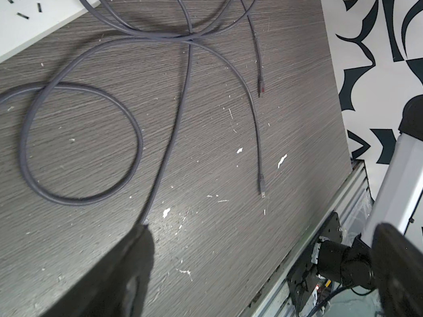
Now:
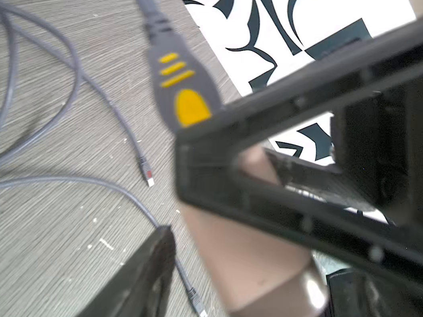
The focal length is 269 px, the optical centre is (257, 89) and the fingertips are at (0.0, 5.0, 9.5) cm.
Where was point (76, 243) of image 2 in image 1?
[218, 102]
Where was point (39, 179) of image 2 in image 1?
[215, 56]
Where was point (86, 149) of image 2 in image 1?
[237, 54]
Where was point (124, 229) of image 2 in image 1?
[241, 112]
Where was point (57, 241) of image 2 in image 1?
[212, 94]
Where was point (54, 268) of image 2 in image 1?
[207, 106]
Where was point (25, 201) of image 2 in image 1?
[206, 64]
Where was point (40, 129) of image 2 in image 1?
[222, 30]
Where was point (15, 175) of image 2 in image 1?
[208, 47]
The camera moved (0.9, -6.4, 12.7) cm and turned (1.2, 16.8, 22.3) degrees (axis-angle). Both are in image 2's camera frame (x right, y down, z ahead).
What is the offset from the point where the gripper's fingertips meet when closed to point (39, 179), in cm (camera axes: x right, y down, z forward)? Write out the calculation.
In image 1: (215, 56)
Lens distortion: small, but non-square pixels can throw off triangulation
Estimated depth ≈ 23.6 cm
Right of the camera ≈ -19.2 cm
Down from the camera ≈ 7.4 cm
Offset = (right, down, depth) - fingertips = (-19.2, 7.4, 23.6) - (0.0, 5.0, 9.5) = (-19.2, 2.4, 14.1) cm
Between the fingers? no
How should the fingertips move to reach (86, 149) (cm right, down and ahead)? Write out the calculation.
In image 1: (237, 54)
Lens distortion: small, but non-square pixels can throw off triangulation
Estimated depth ≈ 28.8 cm
Right of the camera ≈ -18.5 cm
Down from the camera ≈ 6.0 cm
Offset = (right, down, depth) - fingertips = (-18.5, 6.0, 28.8) - (0.0, 5.0, 9.5) = (-18.5, 1.0, 19.3) cm
Between the fingers? no
